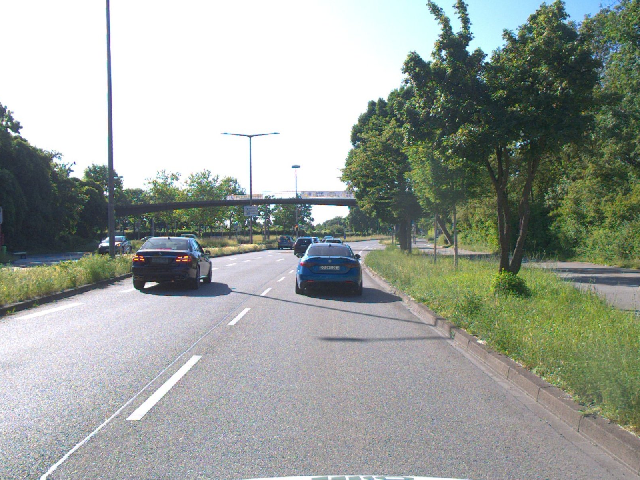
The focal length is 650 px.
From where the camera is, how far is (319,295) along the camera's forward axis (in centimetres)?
1801

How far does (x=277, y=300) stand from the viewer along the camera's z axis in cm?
1626

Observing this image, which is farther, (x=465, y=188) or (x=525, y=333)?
(x=465, y=188)

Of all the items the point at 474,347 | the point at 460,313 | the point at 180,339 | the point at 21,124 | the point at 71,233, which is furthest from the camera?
the point at 71,233

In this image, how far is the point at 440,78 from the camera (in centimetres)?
1296

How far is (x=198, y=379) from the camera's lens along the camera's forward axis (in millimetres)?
7190

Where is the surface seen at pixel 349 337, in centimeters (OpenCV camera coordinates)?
(47, 149, 1042)

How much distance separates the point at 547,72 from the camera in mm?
11801

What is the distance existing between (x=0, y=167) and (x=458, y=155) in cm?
5152

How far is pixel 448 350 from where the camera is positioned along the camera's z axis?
30.2 ft

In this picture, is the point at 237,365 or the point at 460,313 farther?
the point at 460,313

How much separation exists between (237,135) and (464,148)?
2324 inches

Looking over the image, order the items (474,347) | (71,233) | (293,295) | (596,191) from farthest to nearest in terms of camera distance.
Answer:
1. (71,233)
2. (596,191)
3. (293,295)
4. (474,347)

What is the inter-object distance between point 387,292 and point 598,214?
16.5m

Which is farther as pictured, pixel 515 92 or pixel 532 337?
pixel 515 92

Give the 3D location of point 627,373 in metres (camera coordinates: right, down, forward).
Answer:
(2.58, 1.07, 5.40)

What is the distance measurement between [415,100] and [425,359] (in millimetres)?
7965

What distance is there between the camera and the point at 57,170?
2627 inches

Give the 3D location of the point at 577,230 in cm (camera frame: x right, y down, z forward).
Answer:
(1309, -45, 3260)

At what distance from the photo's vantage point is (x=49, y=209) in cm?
5835

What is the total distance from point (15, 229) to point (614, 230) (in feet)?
152

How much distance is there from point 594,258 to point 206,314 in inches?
884

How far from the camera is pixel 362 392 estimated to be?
264 inches
